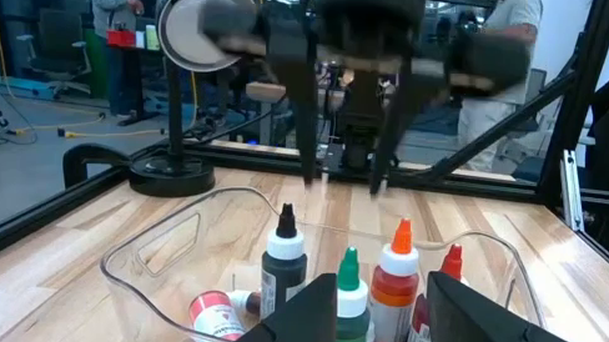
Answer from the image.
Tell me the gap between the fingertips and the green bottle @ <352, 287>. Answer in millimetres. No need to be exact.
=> approx. 140 millimetres
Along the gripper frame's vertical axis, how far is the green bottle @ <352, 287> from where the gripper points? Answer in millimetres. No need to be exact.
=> 66 millimetres down
